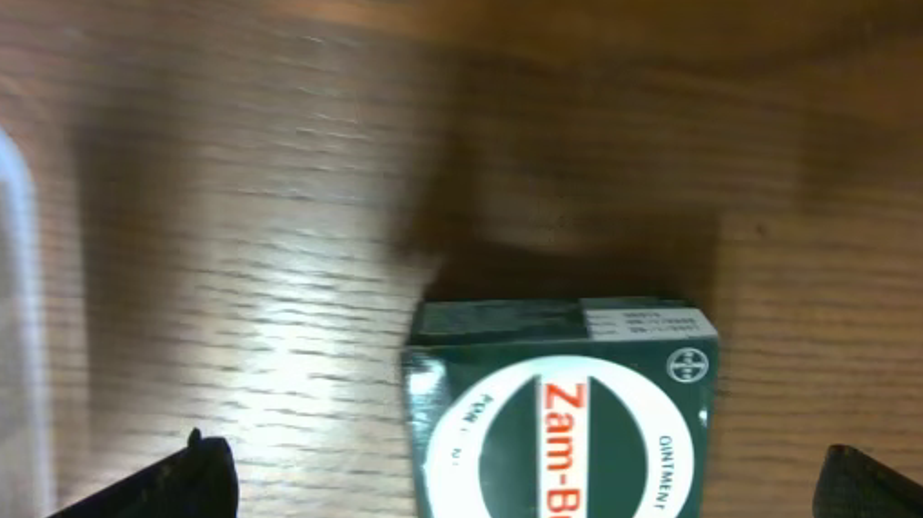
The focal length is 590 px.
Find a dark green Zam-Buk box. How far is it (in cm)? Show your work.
Pixel: (558, 386)
Endpoints: (414, 445), (705, 440)
Size in pixels = sqrt((705 - 414)**2 + (445 - 440)**2) = 291 px
Physical size ~ 6.0 cm
Depth = focal length * physical size / size in pixels = 590 * 6.0 / 291 = 12.2 cm
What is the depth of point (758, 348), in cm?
14.4
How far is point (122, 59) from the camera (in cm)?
11.9
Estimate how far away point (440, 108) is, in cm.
12.4
